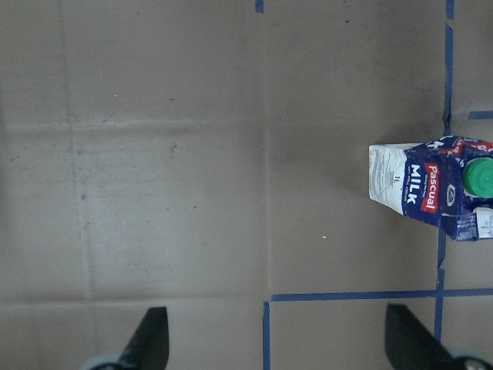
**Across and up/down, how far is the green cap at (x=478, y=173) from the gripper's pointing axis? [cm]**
16.5 cm to the right / 5.6 cm up.

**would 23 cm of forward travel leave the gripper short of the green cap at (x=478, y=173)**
Nope.

